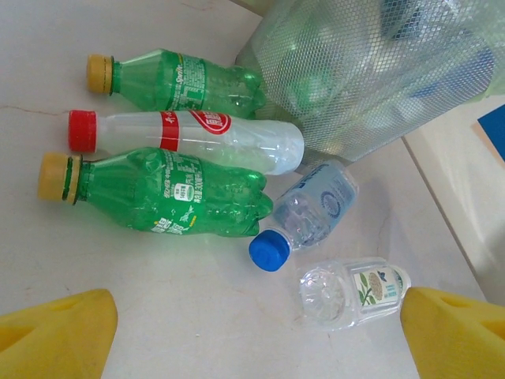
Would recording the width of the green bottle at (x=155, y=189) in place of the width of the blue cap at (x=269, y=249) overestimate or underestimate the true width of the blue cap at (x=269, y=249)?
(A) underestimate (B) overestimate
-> B
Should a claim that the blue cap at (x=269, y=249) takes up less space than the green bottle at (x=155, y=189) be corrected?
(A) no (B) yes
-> A
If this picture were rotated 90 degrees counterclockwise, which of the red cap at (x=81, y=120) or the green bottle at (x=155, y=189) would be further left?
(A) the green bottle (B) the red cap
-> B
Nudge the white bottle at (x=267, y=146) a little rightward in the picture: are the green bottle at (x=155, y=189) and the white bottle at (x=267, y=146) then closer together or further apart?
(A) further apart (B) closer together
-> A
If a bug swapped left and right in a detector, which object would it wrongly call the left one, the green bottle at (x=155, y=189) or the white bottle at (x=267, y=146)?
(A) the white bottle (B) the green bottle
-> A
